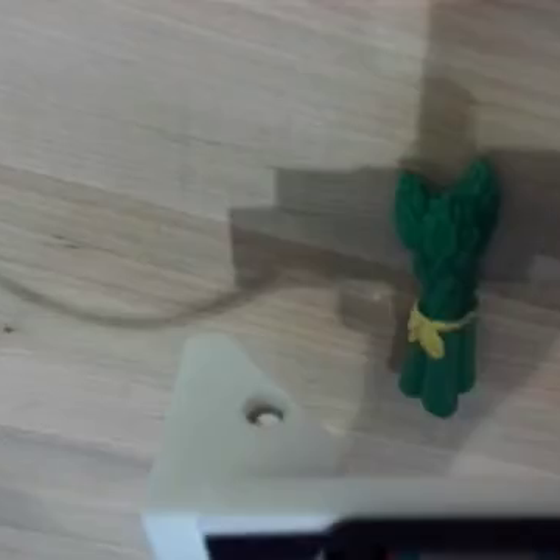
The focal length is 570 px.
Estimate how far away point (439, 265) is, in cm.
18.5
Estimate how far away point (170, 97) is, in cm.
17.7
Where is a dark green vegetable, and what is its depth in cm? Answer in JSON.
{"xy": [444, 288], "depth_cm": 18.8}
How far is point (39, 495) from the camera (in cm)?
26.8
